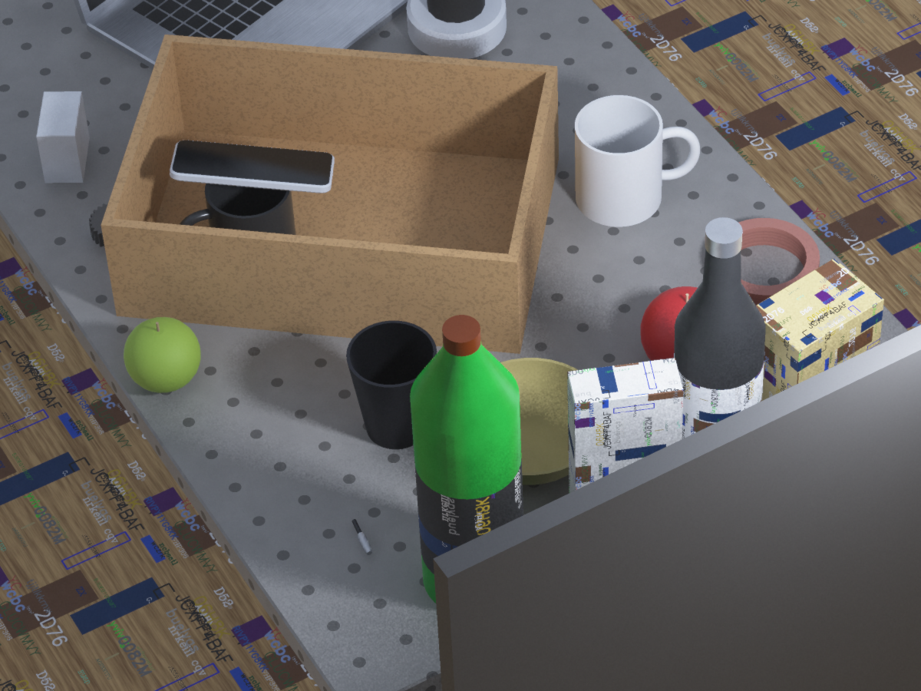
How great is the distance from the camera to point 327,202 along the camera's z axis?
2.956m

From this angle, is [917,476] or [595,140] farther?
[595,140]

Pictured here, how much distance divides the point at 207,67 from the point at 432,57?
8.74 inches

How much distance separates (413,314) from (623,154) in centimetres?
25.1

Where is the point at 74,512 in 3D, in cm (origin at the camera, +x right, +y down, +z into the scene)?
(-44.7, 19.3, 356.6)

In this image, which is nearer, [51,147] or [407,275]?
[407,275]

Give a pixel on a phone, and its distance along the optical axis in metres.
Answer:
(252, 166), 2.851 metres

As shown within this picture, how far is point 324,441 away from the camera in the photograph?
2.753m

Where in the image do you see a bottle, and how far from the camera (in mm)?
[464,444], 2450 mm

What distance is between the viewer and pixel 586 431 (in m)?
2.561

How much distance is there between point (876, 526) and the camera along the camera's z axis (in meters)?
2.373

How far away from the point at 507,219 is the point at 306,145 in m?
0.224

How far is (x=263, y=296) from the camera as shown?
2.815 m

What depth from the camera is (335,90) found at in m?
2.959

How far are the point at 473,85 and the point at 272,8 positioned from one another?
30.9 centimetres

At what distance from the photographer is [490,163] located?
2.984 metres

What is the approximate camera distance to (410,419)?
2.711 m

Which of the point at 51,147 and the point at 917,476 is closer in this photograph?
the point at 917,476

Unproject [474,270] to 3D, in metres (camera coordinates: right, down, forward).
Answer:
(0.013, -0.067, 2.745)
